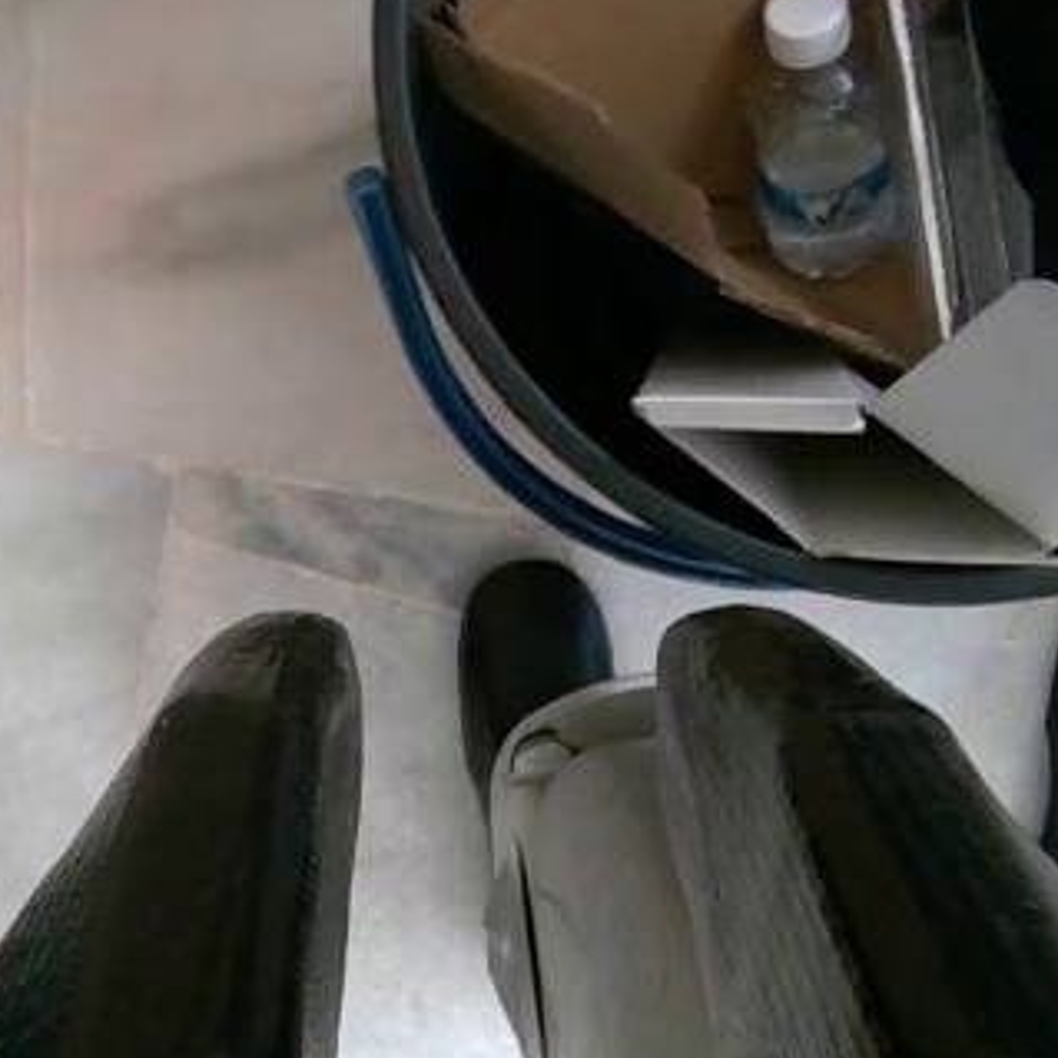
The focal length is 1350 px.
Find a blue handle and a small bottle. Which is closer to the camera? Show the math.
Blue handle: pixel (509, 469), depth ≈ 45.3 cm
Small bottle: pixel (824, 203), depth ≈ 54.8 cm
Comparison: 45.3 < 54.8
Closer: blue handle
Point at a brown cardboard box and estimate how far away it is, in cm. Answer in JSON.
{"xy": [605, 38], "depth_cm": 45.7}
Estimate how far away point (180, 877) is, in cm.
6.5
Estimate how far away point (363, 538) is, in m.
0.651
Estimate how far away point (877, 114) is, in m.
0.519
